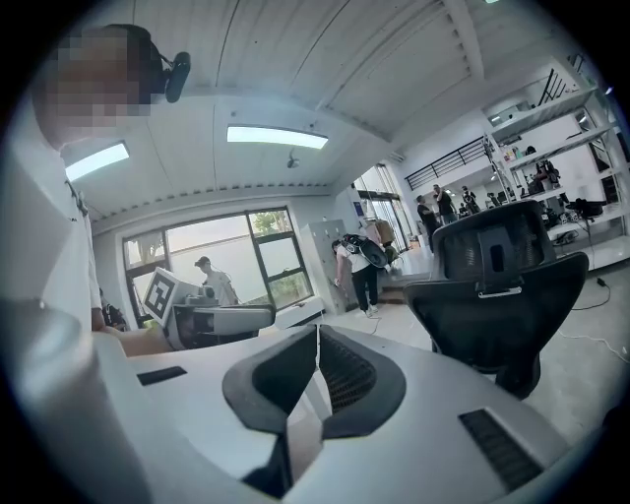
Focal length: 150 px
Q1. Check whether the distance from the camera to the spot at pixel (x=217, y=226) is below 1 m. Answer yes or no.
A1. no

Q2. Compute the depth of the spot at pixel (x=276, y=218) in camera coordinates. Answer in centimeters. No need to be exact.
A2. 319

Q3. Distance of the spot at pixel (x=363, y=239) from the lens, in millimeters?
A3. 2180

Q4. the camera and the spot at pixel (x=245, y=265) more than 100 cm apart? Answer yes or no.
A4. yes

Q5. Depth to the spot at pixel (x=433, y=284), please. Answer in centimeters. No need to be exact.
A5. 31

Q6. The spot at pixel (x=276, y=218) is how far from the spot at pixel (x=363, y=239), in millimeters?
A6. 1996

